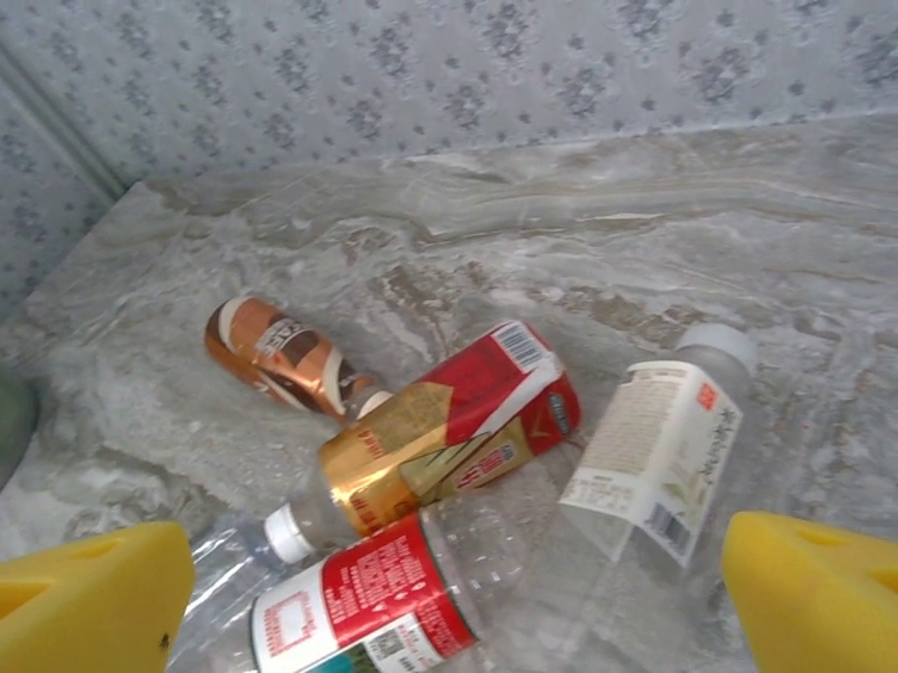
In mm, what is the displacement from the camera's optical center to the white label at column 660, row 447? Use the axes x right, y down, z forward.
(88, 47, 229)
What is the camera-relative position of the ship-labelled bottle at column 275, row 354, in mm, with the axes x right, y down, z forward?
(-118, 11, 369)
